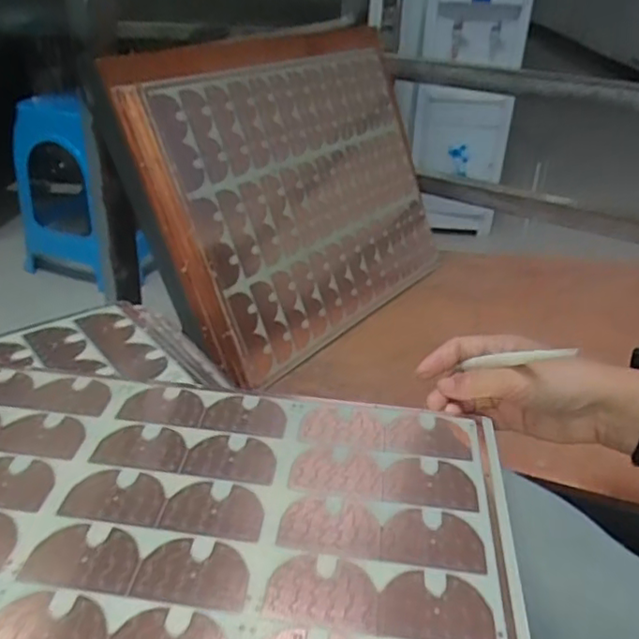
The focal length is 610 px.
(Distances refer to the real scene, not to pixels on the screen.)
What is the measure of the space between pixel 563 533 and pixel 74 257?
1.44 m

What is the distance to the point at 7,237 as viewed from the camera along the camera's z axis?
179.4cm

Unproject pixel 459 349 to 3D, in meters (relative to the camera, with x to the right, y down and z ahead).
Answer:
(0.106, 0.022, 0.461)

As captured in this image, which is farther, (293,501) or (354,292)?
(354,292)

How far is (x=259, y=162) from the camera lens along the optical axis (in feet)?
2.71

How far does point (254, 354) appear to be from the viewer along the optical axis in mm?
798

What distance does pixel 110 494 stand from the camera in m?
0.36

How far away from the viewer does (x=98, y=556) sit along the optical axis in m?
0.33

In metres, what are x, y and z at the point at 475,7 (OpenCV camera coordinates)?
(0.444, -0.887, 1.740)

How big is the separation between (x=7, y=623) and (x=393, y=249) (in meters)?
0.85

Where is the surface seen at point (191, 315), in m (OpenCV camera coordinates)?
(-0.160, -0.005, 0.764)

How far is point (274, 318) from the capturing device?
2.725ft

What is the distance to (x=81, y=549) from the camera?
330 millimetres

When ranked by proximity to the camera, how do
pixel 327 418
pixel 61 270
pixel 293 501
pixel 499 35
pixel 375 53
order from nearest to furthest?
pixel 293 501 < pixel 327 418 < pixel 375 53 < pixel 61 270 < pixel 499 35

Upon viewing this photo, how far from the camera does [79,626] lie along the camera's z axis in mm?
294

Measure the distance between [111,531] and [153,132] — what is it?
50.8 cm

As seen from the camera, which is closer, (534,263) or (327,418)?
(327,418)

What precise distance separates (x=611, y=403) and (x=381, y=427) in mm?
150

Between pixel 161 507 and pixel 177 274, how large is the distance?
17.23 inches

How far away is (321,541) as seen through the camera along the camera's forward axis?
34.5 cm

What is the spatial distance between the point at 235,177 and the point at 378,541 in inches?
22.47

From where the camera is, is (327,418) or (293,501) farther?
(327,418)

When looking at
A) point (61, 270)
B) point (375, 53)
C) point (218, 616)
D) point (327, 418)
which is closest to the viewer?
point (218, 616)
